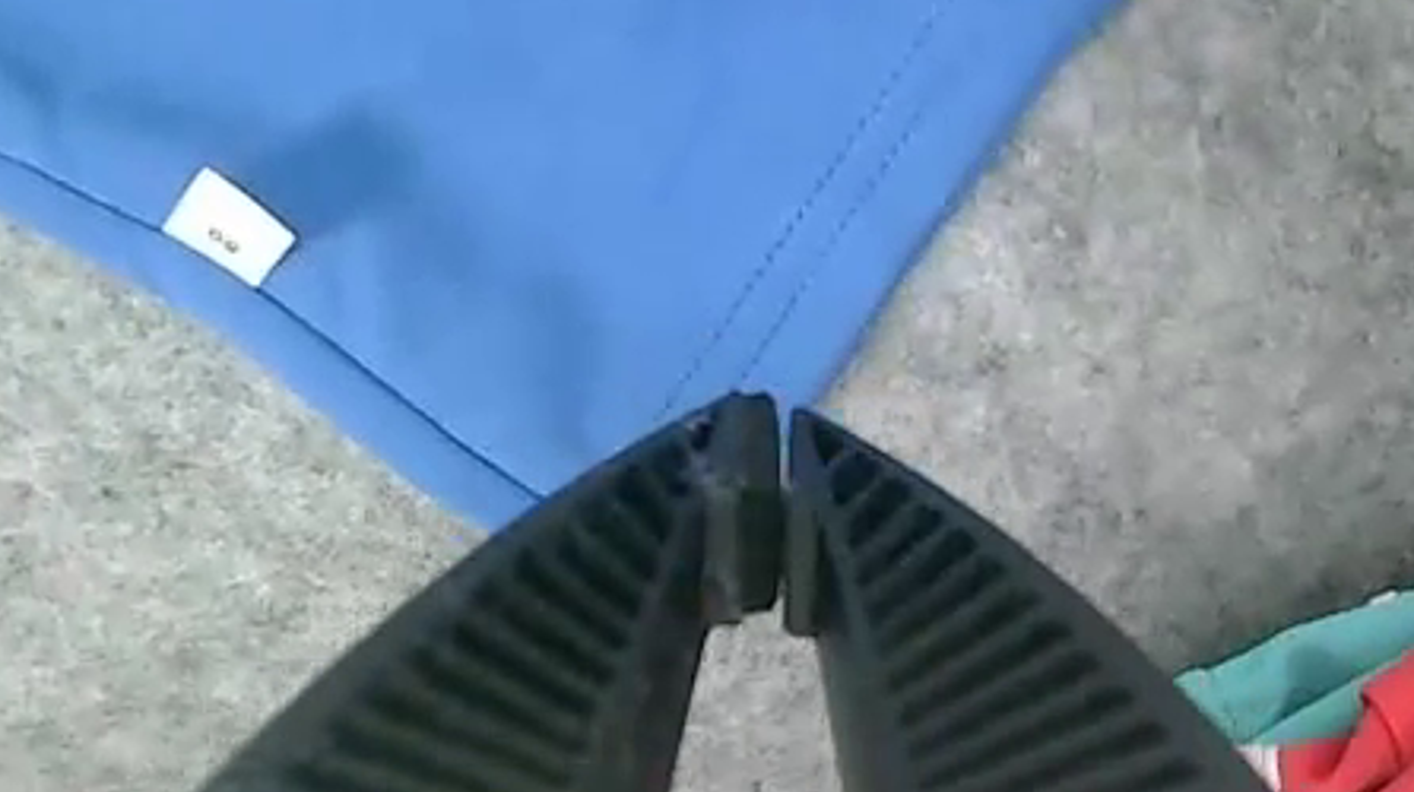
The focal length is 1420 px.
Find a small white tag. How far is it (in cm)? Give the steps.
Pixel: (214, 220)
Edge pixels: (181, 196), (280, 258)
Size in the image = sqrt((280 - 181)**2 + (258 - 196)**2) = 117 px
Actual size ~ 1.5 cm
Distance from the camera = focal length * actual size / size in the image = 1420 * 1.5 / 117 = 18.2 cm
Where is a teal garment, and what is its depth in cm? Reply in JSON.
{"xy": [1291, 689], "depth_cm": 22.8}
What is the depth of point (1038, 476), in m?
0.231
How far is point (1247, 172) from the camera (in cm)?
22.0
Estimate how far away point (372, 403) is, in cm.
19.5
